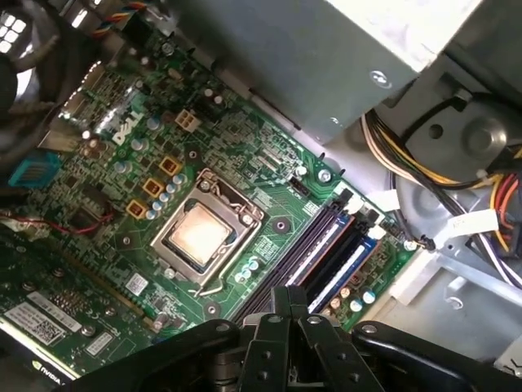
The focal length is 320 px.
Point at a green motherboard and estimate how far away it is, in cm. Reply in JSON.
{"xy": [174, 142], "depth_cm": 21.4}
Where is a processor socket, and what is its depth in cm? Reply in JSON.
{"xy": [205, 234], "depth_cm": 21.1}
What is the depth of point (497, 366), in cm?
17.1
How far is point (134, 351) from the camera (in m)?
0.185
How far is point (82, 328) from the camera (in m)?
0.173
